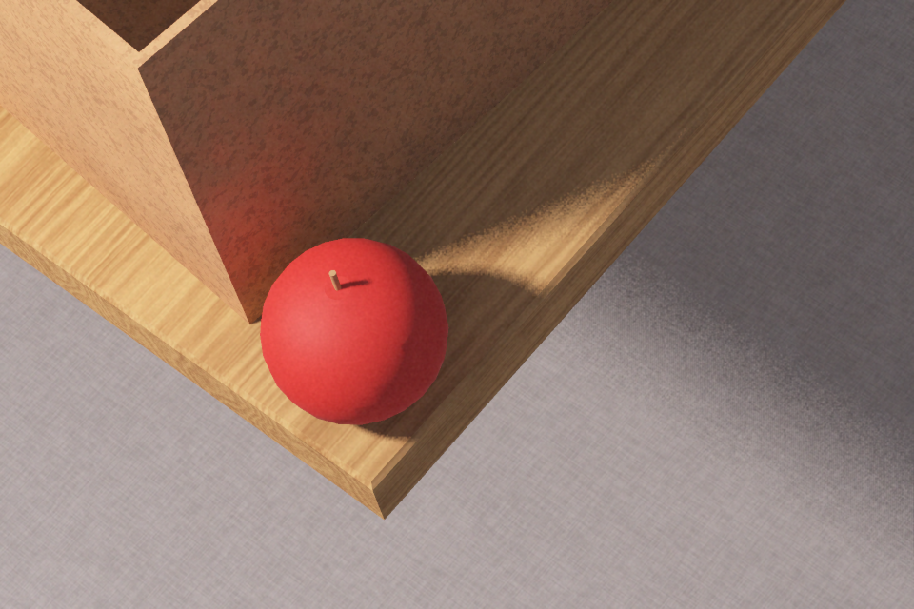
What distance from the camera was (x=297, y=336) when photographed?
96.5cm

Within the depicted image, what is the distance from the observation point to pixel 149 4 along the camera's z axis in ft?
3.67

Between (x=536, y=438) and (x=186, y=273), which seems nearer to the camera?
(x=186, y=273)

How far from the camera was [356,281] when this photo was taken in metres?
0.97

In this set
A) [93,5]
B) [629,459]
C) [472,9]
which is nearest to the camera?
[472,9]

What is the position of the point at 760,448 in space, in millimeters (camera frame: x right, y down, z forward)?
(190, 90, 1711)

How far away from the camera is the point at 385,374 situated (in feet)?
3.16

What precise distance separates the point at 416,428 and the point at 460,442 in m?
0.74

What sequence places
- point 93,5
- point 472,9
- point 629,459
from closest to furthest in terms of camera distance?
point 472,9 → point 93,5 → point 629,459

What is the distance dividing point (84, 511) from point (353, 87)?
0.82 meters

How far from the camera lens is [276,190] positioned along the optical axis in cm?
99.6

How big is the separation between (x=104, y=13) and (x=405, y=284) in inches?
8.90

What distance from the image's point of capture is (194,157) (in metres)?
0.95

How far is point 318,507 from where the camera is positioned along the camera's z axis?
68.42 inches

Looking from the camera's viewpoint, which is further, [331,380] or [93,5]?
[93,5]

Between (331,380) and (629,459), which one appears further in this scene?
(629,459)

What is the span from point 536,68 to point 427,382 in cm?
16.0

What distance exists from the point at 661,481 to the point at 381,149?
0.72 m

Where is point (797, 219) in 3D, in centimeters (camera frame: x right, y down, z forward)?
(22.3, -5.6, 179.1)

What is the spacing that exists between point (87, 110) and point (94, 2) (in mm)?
142

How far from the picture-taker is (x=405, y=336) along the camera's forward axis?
3.163 ft

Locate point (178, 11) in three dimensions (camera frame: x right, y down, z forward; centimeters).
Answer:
(-11.4, -12.0, 111.5)

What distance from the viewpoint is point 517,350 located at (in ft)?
3.38
